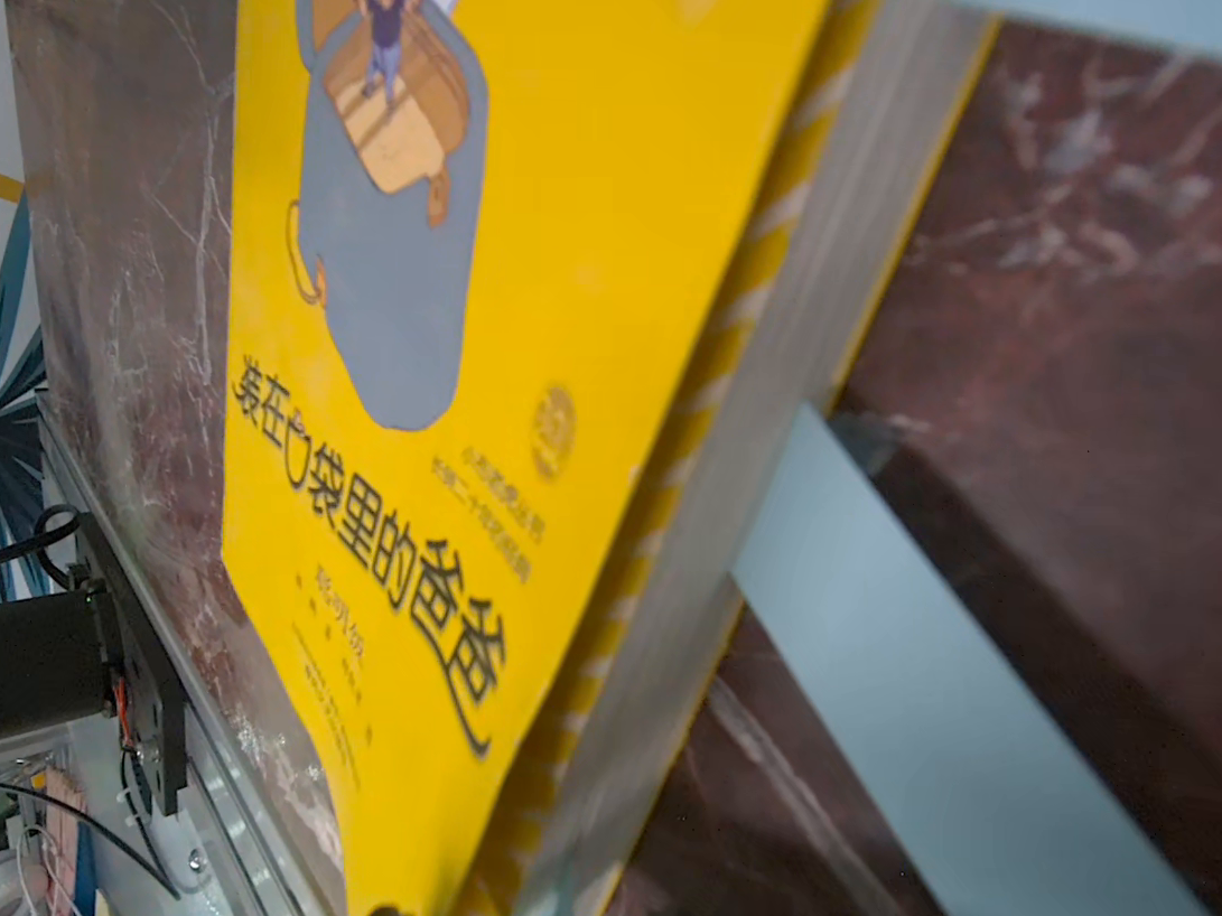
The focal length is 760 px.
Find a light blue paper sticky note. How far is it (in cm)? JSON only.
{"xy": [1060, 893], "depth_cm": 6.3}
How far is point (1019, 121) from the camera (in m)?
0.063
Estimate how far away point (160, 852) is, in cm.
40.5
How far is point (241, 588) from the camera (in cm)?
20.1
